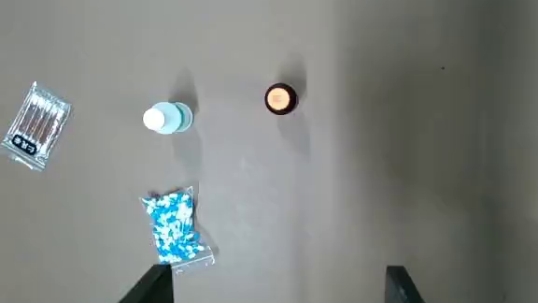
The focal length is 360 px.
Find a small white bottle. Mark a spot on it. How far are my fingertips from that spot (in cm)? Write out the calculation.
Where the fingertips would meet: pixel (281, 271), depth ~ 15.6 cm
Small white bottle: pixel (166, 118), depth ~ 49.7 cm
Forward = object depth - fingertip depth = 49.7 - 15.6 = 34.1 cm
Right of the fingertips ~ -17.6 cm
Down from the fingertips ~ -10.0 cm
Distance = sqrt(forward**2 + right**2 + down**2) = sqrt(34.1**2 + (-17.6)**2 + (-10.0)**2) = 39.7 cm
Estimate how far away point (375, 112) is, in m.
0.571
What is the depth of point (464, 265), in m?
0.599
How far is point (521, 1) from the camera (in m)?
0.545
